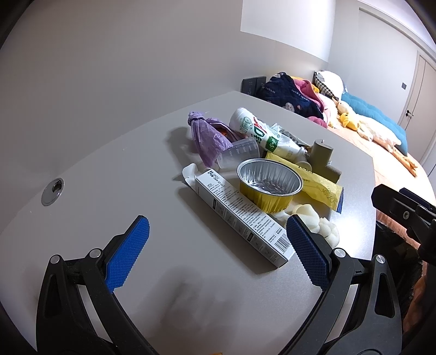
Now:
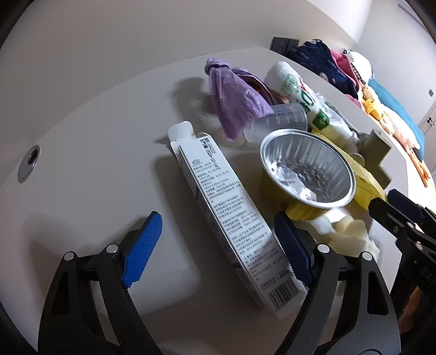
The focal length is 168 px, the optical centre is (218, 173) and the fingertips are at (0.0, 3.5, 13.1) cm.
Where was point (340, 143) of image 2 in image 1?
[291, 157]
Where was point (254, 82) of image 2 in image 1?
[221, 127]
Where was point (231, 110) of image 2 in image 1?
[206, 149]
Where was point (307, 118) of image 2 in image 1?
[259, 145]
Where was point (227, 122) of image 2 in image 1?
[205, 157]
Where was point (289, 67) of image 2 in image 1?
[245, 111]
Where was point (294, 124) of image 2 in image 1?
[249, 152]
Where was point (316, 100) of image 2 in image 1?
[268, 131]
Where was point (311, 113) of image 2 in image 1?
[263, 141]
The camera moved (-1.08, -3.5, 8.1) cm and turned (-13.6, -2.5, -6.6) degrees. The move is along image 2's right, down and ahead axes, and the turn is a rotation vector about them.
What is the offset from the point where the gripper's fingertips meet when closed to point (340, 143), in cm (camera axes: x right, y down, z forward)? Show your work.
In image 1: (291, 157)
Lens distortion: too large to triangulate
Estimated depth ≈ 16.3 cm
Right of the camera ≈ 14.8 cm
Down from the camera ≈ -3.6 cm
Offset = (right, down, depth) − fingertips = (14.8, -3.6, 16.3) − (0.0, 3.5, 13.1) = (14.8, -7.1, 3.2) cm
Would the fingertips close on that exact spot? no
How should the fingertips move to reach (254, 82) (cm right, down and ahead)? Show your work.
In image 1: (221, 127)
Lens distortion: too large to triangulate
Estimated depth ≈ 16.5 cm
Right of the camera ≈ 3.9 cm
Down from the camera ≈ -10.1 cm
Offset = (right, down, depth) − fingertips = (3.9, -10.1, 16.5) − (0.0, 3.5, 13.1) = (3.9, -13.6, 3.4) cm
Would the fingertips close on that exact spot? no
